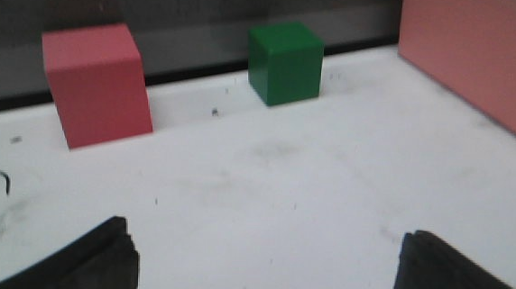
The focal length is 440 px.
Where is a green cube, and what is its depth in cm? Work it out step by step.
Position in the image: (286, 52)
Opposite edges: (285, 23), (285, 102)
Span in the image = 102 - 23 = 79 px
Physical span ≈ 6.8 cm
Distance from the camera = focal length * physical span / span in the image = 440 * 6.8 / 79 = 37.9 cm
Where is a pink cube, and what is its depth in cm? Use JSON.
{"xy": [93, 67], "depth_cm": 29.5}
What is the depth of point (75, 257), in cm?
8.7
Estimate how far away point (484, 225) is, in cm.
27.7
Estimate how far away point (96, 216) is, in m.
0.27
